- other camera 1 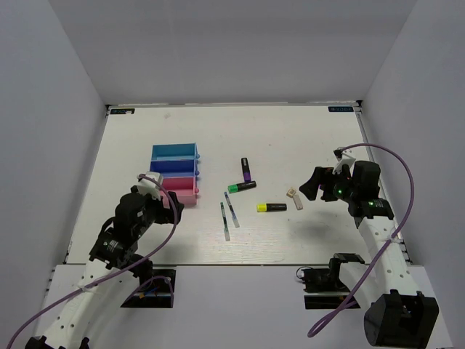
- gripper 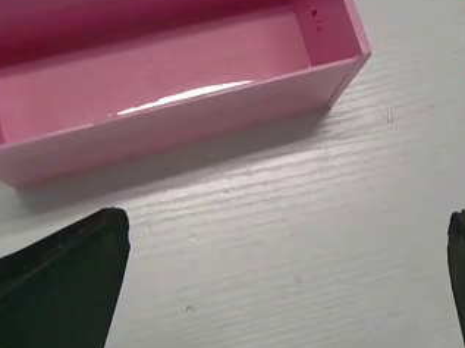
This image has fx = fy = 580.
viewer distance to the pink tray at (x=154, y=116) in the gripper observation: 9.4in.
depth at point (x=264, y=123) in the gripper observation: 11.8in.
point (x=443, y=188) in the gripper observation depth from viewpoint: 11.7in.
